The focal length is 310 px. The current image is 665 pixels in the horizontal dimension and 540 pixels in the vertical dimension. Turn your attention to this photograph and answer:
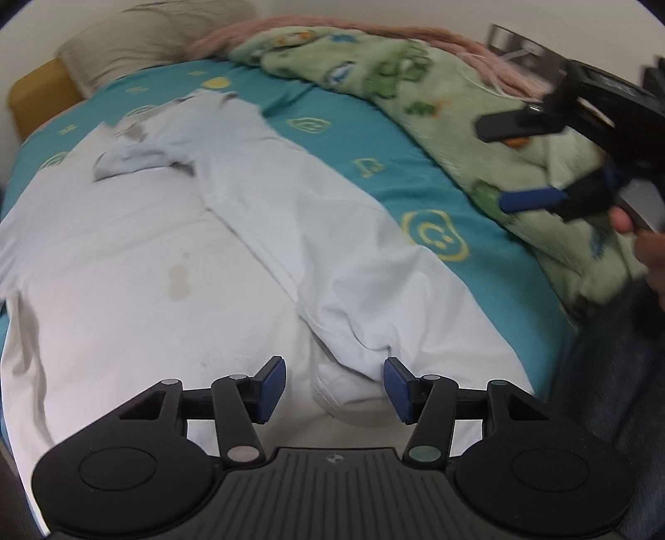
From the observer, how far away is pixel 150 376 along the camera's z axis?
179mm

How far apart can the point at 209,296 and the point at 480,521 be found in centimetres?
22.1

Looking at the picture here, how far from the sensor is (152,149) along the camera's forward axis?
0.299 metres

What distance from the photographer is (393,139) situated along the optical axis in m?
0.452

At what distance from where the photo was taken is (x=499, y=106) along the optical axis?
359mm

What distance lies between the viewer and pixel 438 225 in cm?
32.1

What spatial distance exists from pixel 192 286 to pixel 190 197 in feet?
0.369

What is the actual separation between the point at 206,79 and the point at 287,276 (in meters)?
0.658

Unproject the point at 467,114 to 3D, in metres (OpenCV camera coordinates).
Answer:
(0.193, -0.260, 0.373)

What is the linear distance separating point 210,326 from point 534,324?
29.6 cm

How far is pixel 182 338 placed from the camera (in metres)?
0.199

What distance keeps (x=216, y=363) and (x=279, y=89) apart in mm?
577

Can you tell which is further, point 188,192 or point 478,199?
point 478,199

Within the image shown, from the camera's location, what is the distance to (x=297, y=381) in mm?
193

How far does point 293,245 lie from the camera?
9.72 inches

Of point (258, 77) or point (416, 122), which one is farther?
point (258, 77)

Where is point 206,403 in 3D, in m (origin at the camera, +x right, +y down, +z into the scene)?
(-0.041, 0.036, 0.089)

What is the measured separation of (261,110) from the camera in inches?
17.44

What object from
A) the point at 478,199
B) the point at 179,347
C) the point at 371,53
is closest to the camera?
the point at 179,347

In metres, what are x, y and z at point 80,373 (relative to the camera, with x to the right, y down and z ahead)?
(-0.191, 0.062, 0.167)

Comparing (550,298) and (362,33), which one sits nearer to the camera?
(550,298)

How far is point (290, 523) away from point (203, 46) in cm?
105.8

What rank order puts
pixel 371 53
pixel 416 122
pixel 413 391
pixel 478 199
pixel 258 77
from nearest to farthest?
1. pixel 413 391
2. pixel 478 199
3. pixel 416 122
4. pixel 371 53
5. pixel 258 77
